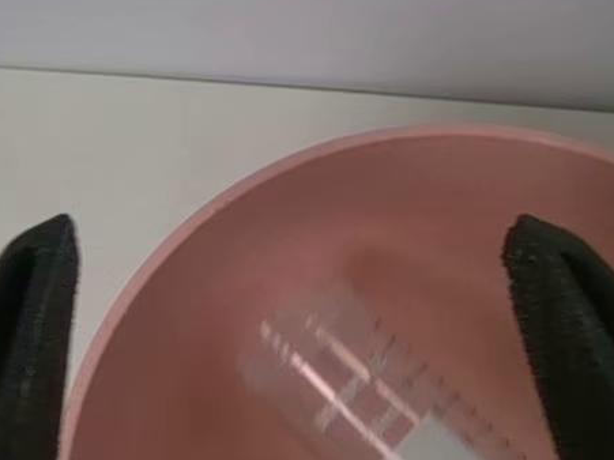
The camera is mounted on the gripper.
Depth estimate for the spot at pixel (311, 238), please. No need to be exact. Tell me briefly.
Roughly 8in.
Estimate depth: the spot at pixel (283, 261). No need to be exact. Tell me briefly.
Roughly 8in.
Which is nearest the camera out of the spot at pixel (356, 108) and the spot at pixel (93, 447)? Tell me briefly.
Going with the spot at pixel (93, 447).
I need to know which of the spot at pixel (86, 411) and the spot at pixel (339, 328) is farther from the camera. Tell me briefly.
The spot at pixel (339, 328) lies farther out.
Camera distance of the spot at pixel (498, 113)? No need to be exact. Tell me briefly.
That's 11in.
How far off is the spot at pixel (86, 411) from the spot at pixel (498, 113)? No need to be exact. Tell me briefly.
The distance is about 7in.
